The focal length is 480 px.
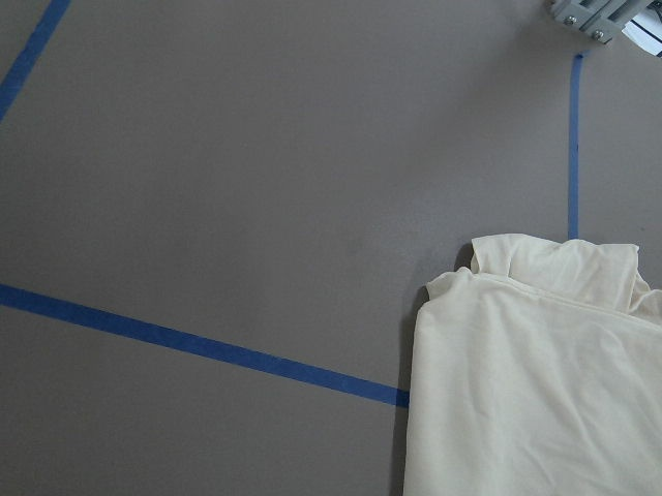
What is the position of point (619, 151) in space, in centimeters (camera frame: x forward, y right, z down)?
(42.8, 25.6, -8.9)

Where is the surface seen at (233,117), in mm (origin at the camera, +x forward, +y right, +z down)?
(315, -64, -88)

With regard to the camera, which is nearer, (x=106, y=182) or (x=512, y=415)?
(x=106, y=182)

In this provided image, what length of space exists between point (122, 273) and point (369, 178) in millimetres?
170

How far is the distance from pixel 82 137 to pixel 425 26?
0.917 feet

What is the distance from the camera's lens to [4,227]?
252 millimetres

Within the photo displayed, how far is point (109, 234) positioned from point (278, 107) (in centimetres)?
13.8

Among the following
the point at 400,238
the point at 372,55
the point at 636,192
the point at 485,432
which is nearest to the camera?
the point at 485,432

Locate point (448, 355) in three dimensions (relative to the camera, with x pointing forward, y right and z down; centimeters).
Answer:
(30.5, 7.4, 6.7)

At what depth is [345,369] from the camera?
0.941 feet

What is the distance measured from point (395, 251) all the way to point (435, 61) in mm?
172

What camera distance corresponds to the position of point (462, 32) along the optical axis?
0.41 meters

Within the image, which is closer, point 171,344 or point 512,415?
point 171,344

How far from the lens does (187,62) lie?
31.6cm

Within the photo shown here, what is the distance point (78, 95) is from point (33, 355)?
0.501 ft

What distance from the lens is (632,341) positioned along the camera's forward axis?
362 mm

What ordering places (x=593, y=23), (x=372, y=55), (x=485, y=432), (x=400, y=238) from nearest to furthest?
(x=485, y=432) < (x=400, y=238) < (x=372, y=55) < (x=593, y=23)

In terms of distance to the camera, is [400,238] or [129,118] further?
[400,238]

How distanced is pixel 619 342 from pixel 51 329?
0.38m

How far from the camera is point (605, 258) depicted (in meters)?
0.36

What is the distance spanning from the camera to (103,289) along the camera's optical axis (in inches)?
10.16

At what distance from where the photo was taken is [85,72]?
0.29 m

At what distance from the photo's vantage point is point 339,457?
0.27 m
